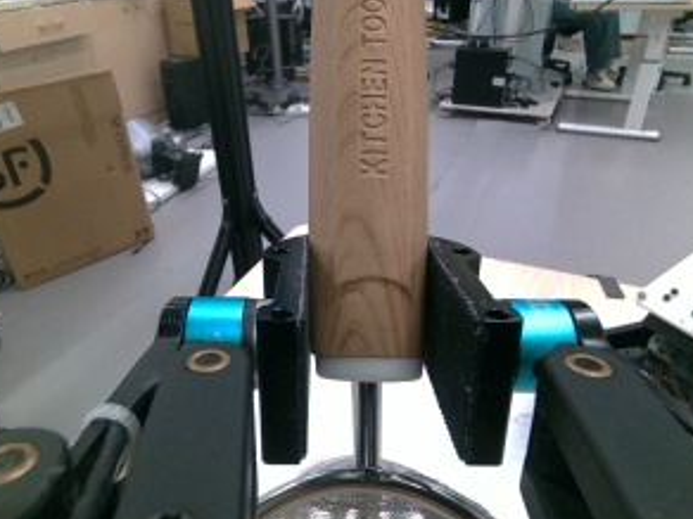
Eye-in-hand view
### Which has the larger distance to the camera, the point at (x=72, y=157) or the point at (x=620, y=93)?
the point at (x=620, y=93)

### Which has the larger distance to the camera, the point at (x=84, y=219) or the point at (x=333, y=408)?
the point at (x=84, y=219)

### Which has the larger distance to the camera, the point at (x=278, y=50) or the point at (x=509, y=278)?
the point at (x=278, y=50)

### What distance is the point at (x=124, y=93) from the camera at (cm)? Round it. Write numbers in words.
two hundred eighty-eight centimetres

### How far do you reckon the point at (x=124, y=93) is from the point at (x=509, y=278) (cm)? Round it. Write numbers in words.
two hundred eighty-two centimetres

